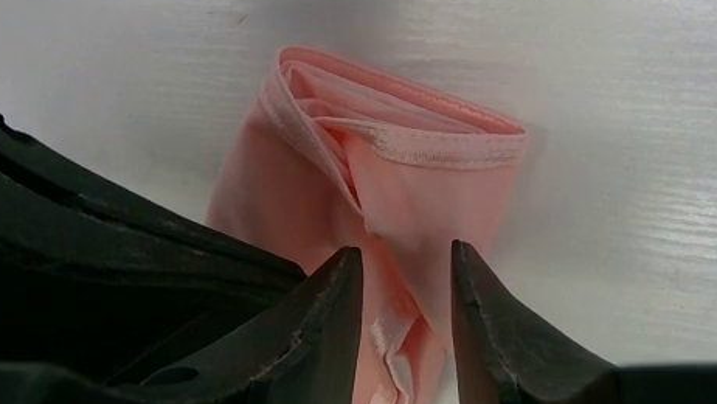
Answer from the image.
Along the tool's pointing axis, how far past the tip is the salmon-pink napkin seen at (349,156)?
2.4 cm
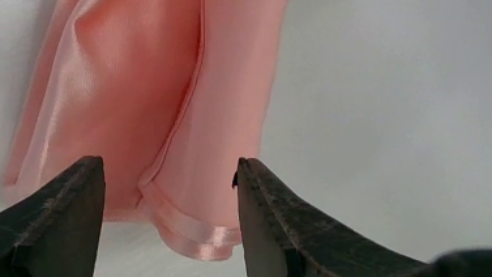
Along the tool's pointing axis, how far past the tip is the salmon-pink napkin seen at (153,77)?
8.1 cm
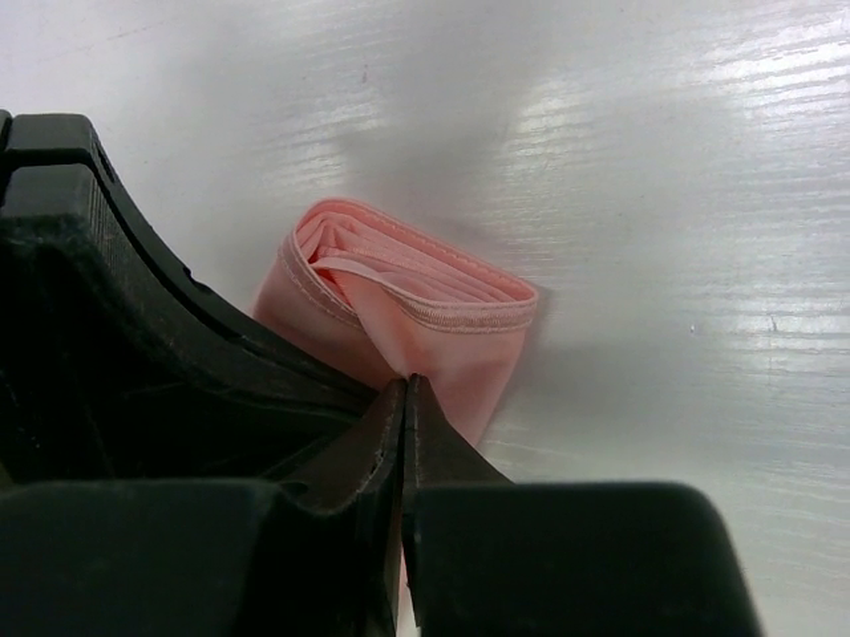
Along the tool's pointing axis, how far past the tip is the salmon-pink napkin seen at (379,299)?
1.6 cm
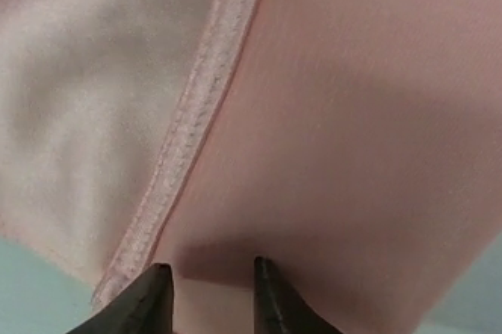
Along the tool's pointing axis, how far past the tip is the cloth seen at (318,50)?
1.8 cm
